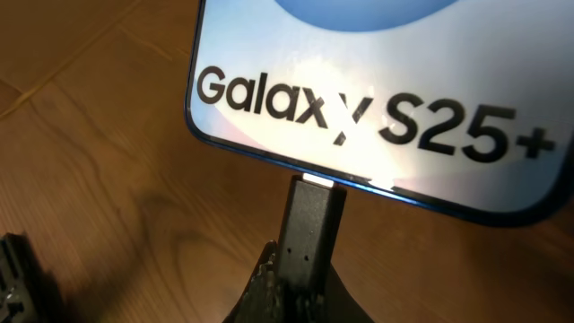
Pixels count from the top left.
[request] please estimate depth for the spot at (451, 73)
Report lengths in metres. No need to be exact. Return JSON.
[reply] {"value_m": 0.06}
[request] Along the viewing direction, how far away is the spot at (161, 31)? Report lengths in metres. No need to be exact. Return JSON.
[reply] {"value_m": 0.64}
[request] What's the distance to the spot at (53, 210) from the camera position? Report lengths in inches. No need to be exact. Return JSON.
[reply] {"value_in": 18}
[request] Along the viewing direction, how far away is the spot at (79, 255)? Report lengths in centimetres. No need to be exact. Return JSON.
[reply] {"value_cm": 40}
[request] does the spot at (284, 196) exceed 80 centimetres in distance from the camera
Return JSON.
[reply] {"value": false}
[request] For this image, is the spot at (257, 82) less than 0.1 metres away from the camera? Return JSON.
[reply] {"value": true}
